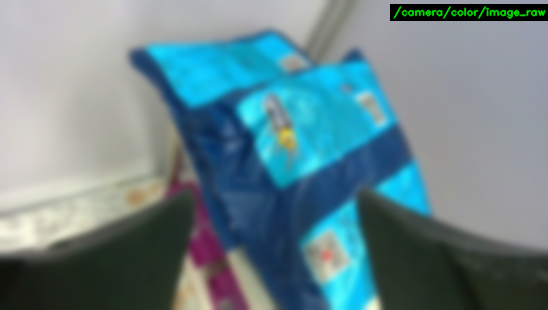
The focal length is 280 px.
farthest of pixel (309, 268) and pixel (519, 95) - pixel (519, 95)
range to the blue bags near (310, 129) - 205mm
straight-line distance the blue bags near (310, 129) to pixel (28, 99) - 348mm
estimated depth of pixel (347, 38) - 439mm
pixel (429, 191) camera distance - 389mm
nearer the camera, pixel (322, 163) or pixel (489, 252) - pixel (489, 252)
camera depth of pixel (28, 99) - 330mm
